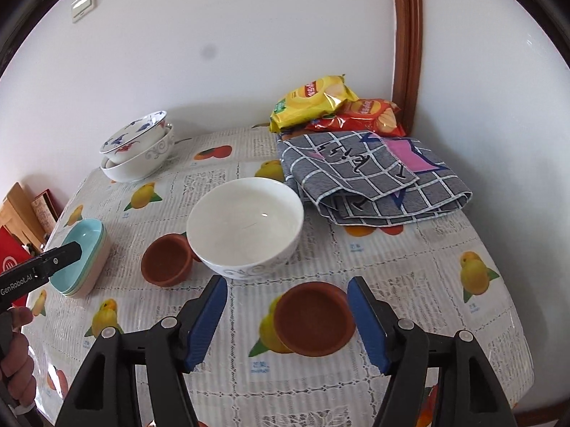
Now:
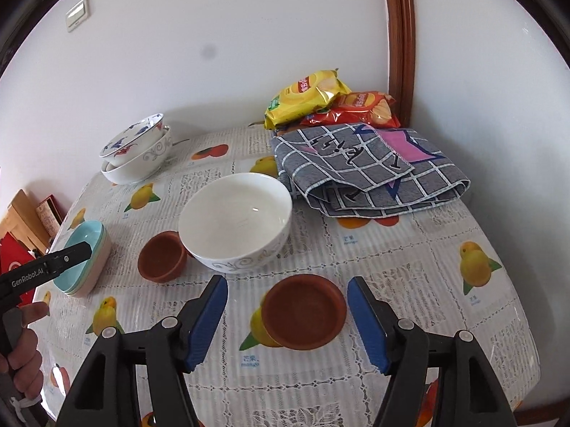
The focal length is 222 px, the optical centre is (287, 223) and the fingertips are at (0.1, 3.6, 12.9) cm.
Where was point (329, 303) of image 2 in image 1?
[338, 310]
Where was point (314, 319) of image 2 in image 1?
[324, 326]
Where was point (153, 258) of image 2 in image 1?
[156, 260]
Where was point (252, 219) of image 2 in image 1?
[261, 224]
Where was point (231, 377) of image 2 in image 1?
[240, 384]
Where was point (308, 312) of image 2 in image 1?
[317, 319]
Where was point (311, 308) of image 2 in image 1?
[320, 315]
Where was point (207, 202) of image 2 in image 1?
[216, 205]
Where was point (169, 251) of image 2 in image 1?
[172, 254]
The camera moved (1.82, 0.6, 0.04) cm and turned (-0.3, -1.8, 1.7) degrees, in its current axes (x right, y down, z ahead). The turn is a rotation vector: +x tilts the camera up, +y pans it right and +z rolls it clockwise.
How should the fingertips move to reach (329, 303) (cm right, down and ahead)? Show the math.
In image 1: (338, 310)
Lens distortion: too large to triangulate
Depth ≈ 18.5 cm
Right of the camera ≈ 3.7 cm
Down from the camera ≈ 7.1 cm
From the fingertips = (right, down, depth) - fingertips = (3.7, 7.1, 18.5) - (0.1, 3.6, 12.9) = (3.6, 3.5, 5.6) cm
Between the fingers? no
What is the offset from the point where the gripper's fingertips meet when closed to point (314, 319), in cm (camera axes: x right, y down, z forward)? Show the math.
In image 1: (324, 326)
Lens distortion: too large to triangulate
Depth ≈ 18.4 cm
Right of the camera ≈ 2.4 cm
Down from the camera ≈ 8.6 cm
From the fingertips = (right, down, depth) - fingertips = (2.4, 8.6, 18.4) - (0.1, 3.6, 12.9) = (2.3, 5.0, 5.5) cm
Between the fingers? no
